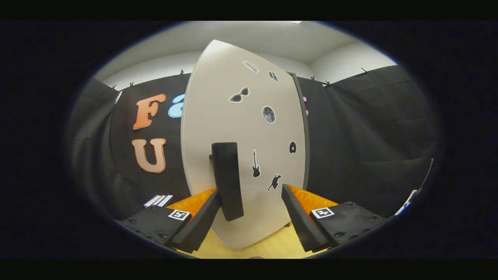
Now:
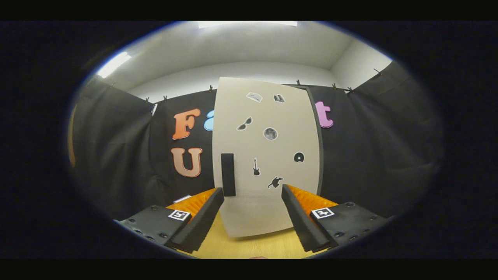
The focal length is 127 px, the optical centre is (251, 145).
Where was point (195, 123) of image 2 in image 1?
[159, 110]
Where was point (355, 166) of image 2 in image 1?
[330, 158]
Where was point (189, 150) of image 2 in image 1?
[151, 141]
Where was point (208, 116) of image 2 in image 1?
[174, 102]
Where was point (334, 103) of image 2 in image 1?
[311, 94]
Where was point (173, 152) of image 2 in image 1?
[134, 144]
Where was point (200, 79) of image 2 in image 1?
[174, 65]
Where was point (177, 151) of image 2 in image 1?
[138, 143]
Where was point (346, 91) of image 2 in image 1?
[324, 84]
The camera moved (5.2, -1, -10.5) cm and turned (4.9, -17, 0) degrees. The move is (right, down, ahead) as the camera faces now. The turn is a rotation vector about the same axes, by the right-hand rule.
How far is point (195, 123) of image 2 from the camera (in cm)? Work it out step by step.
Same point in image 1: (159, 110)
Lens distortion: too large to triangulate
Depth by eye ≈ 96.0 cm
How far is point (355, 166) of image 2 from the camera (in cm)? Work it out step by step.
Same point in image 1: (330, 158)
Lens distortion: too large to triangulate
Depth by eye ≈ 78.1 cm
